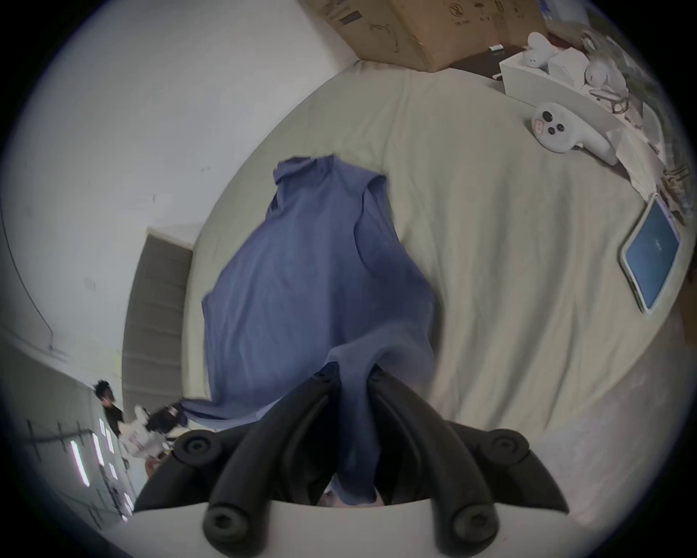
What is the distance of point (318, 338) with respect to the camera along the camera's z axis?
271 millimetres

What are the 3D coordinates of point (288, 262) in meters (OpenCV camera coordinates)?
(-0.105, -0.030, 0.351)

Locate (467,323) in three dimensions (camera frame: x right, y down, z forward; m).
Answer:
(0.114, 0.042, 0.173)

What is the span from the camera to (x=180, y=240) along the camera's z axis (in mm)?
1119

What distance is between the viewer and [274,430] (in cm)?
5.2

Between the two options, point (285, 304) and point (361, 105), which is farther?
point (361, 105)

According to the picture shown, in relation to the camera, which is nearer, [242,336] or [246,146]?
[242,336]

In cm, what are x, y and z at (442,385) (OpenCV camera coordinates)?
(9.1, 10.3, 17.0)

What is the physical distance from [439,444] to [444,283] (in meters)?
0.173

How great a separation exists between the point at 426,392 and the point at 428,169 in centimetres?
26.9

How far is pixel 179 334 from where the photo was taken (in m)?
0.862

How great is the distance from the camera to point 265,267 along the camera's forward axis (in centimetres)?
39.2

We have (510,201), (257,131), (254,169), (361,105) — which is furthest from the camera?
(257,131)

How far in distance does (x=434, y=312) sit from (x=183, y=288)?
1.359 meters

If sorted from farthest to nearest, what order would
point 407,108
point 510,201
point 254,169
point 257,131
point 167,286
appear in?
point 167,286, point 257,131, point 254,169, point 407,108, point 510,201

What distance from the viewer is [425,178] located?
23.9 cm

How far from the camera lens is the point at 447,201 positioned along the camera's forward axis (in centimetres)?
21.4

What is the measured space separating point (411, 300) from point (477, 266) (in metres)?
0.076

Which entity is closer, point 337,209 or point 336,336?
point 336,336

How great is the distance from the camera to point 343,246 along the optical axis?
282 mm

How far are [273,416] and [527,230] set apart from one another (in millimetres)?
248

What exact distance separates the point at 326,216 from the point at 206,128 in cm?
95.4

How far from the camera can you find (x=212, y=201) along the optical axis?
100.7 centimetres
